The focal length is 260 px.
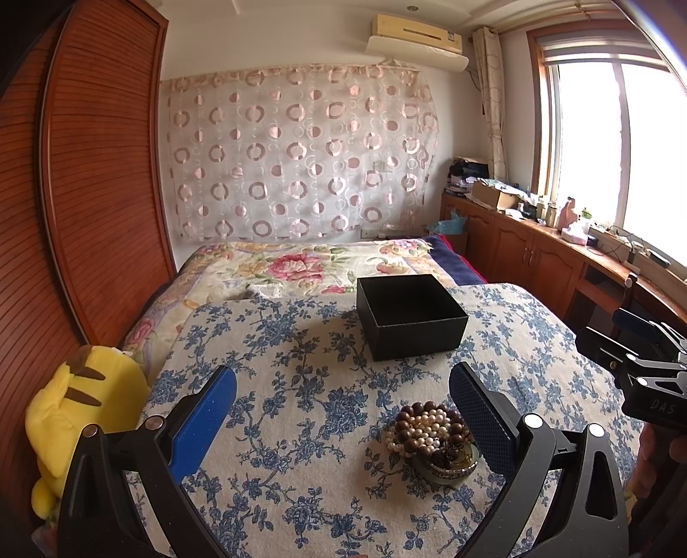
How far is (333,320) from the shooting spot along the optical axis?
409 mm

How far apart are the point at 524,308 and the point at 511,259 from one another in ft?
4.262

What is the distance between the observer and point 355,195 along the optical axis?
2.103 meters

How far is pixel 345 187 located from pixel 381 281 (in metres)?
1.849

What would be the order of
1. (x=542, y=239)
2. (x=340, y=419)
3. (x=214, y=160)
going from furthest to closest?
(x=214, y=160)
(x=542, y=239)
(x=340, y=419)

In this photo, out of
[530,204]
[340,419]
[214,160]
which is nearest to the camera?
[340,419]

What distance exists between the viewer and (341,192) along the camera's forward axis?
207.3 cm

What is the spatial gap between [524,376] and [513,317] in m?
0.151

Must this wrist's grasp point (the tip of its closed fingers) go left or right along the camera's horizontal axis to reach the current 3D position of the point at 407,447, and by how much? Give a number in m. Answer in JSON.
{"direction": "right", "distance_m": 0.057}

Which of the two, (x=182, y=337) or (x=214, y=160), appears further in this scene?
(x=214, y=160)

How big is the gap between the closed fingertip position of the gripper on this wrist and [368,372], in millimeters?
199

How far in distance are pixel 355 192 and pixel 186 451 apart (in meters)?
2.220

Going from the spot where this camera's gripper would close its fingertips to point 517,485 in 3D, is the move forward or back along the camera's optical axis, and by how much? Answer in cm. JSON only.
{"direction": "back", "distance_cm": 9.2}

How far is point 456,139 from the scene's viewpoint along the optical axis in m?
1.962

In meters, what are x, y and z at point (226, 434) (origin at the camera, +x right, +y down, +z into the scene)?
(-0.122, 0.148, 0.228)

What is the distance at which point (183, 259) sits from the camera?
2.059 meters

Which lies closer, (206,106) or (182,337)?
(182,337)

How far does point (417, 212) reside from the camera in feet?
7.153

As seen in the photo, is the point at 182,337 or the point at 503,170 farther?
the point at 503,170

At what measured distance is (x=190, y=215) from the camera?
1.904 metres

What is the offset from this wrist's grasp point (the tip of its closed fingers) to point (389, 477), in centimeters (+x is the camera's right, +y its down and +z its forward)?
(4.3, 13.4, 6.5)

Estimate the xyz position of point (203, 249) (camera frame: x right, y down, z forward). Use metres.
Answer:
(-0.797, -0.246, 1.343)

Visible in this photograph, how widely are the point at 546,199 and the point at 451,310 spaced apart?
6.173 ft

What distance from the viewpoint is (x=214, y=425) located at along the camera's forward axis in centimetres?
8.3

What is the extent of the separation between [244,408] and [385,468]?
0.163 metres

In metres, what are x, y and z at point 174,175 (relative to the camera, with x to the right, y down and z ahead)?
(-1.396, -0.968, 1.712)

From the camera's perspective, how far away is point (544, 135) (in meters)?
1.283
